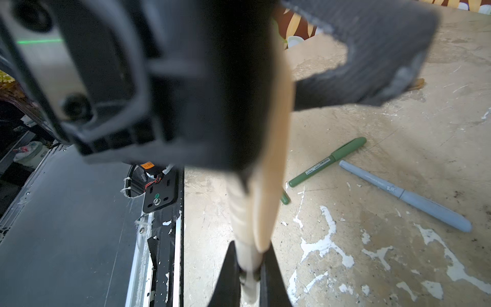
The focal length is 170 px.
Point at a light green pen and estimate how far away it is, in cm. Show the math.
Position in the image: (355, 143)
Edge pixels: (289, 185), (364, 137)
Span in pixels = sqrt((364 - 289)^2 + (185 - 137)^2) = 89 px
True span: about 13.9 cm
Distance from the camera = focal length * true span / span in pixels = 170 * 13.9 / 89 = 26.6 cm
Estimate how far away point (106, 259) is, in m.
0.311
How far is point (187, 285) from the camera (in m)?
0.245
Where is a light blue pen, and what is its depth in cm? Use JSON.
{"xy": [449, 216], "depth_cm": 18.9}
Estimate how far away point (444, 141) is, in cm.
24.4
